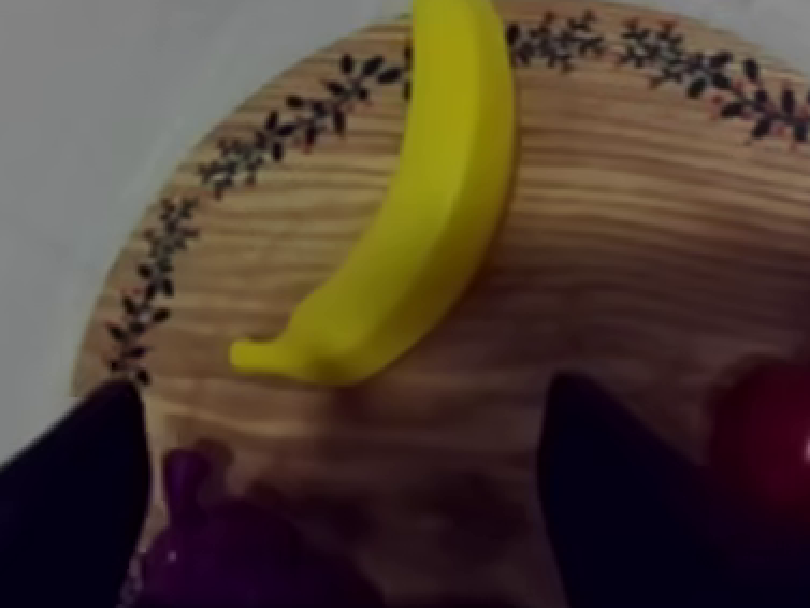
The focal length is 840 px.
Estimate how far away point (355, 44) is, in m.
0.289
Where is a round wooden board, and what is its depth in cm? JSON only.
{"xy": [643, 213], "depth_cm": 23.7}
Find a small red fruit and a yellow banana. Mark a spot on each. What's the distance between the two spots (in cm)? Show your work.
Small red fruit: at (802, 437), depth ≈ 17.5 cm
Yellow banana: at (415, 213), depth ≈ 23.4 cm
Difference across the image ≈ 10.4 cm
Depth difference = 23.4 − 17.5 = 5.9 cm
Total distance = √(difference across the image² + depth difference²) = √(10.4² + 5.9²) = 12.0 cm
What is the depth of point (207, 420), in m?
0.276
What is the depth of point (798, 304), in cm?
21.3
